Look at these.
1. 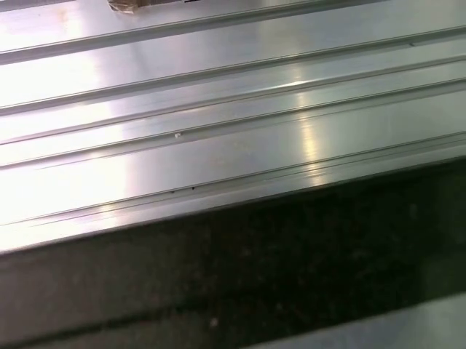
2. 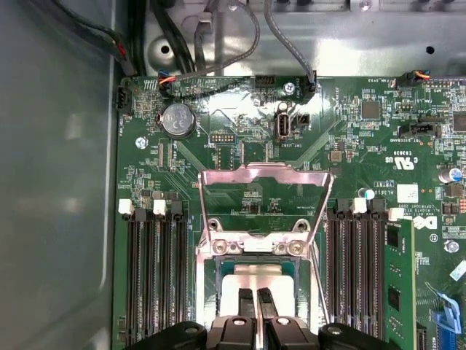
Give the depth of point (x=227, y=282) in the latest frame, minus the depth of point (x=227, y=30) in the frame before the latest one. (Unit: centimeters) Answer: -3.6 cm.
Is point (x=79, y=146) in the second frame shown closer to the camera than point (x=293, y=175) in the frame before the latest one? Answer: Yes.
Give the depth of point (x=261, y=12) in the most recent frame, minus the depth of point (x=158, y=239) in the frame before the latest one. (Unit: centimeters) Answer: 3.6 cm.
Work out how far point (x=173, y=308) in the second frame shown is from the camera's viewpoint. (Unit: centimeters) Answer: Approximately 17.8 cm.
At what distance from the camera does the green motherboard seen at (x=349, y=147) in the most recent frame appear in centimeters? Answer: Approximately 18.2 cm.
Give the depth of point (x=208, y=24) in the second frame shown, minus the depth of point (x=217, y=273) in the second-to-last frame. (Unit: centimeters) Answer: 3.9 cm.
